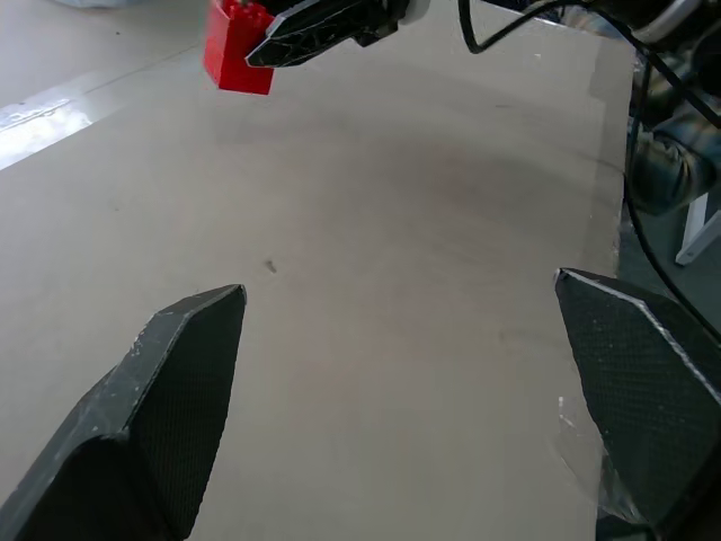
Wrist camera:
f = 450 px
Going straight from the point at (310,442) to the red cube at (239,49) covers 21.4cm.
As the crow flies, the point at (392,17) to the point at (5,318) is 23.4cm.
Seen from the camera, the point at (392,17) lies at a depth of 24.2cm.
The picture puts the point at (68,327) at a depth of 17.4cm.
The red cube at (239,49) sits 24.9cm from the camera.
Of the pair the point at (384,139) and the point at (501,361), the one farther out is the point at (384,139).
